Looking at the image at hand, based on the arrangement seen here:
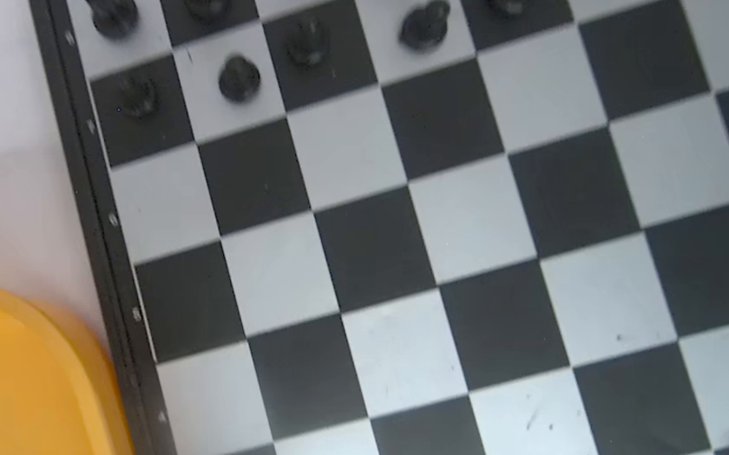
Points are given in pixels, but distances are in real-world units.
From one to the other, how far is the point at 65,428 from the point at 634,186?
23.1 cm

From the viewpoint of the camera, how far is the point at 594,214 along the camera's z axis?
0.24 metres

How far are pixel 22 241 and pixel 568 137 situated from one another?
0.21 meters

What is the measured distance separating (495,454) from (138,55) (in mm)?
189

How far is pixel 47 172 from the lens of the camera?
0.23 metres

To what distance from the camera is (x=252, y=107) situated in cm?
21.8

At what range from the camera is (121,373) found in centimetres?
20.7

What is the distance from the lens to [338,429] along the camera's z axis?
221 mm

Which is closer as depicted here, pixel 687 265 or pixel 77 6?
pixel 77 6

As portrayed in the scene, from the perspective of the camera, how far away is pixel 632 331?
9.32 inches

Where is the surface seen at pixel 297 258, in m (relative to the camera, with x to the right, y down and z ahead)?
(-0.026, 0.011, 0.220)

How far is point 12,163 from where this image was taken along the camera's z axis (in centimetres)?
22.2

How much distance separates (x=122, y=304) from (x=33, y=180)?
6.9 centimetres

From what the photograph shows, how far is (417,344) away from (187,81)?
0.411 ft

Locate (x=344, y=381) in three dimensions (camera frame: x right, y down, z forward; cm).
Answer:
(-0.9, 5.2, 22.1)

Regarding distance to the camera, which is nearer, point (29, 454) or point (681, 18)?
point (29, 454)

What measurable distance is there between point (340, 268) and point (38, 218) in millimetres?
128

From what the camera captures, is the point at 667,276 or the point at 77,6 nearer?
the point at 77,6

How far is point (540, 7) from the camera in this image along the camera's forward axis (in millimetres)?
236

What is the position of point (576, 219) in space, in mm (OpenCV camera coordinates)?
(70, -3, 235)

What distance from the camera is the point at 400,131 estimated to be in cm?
22.7
